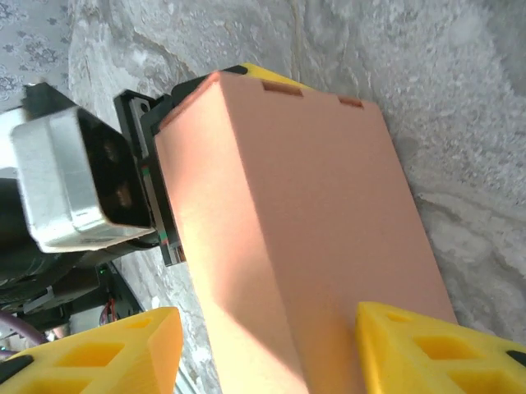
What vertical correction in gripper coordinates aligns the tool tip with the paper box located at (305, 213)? 24 millimetres up.
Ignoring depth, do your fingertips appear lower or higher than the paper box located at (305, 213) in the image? Lower.
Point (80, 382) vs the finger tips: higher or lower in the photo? Lower.
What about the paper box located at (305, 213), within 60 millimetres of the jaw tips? Yes.
